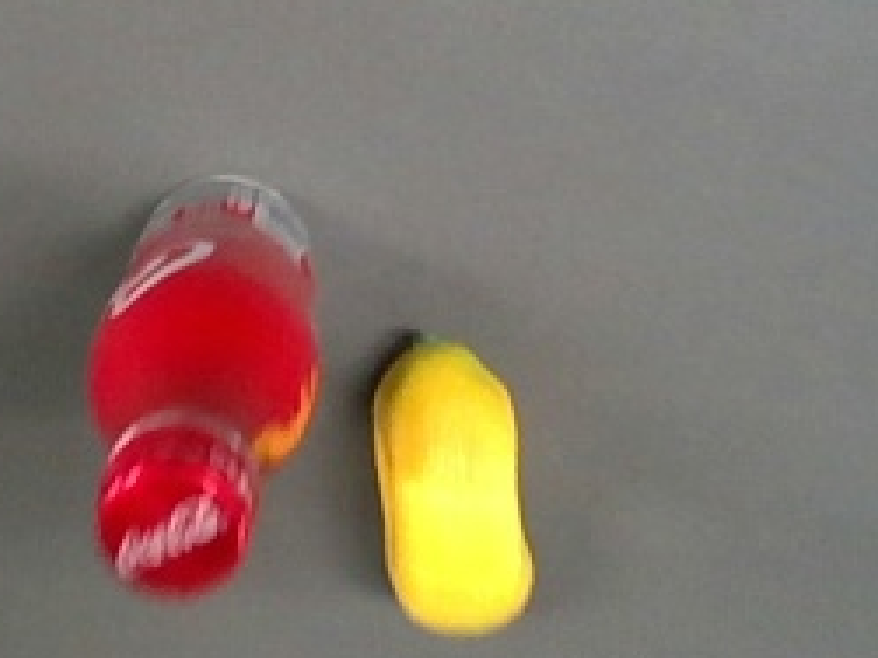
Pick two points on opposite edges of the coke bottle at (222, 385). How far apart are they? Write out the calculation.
Real size ≈ 4.7 cm
Opposite edges: (92, 385), (316, 385)
Apparent size = 316 - 92 = 224 px
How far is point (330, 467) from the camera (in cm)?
40.7
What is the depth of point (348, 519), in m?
0.412
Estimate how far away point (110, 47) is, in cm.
38.2
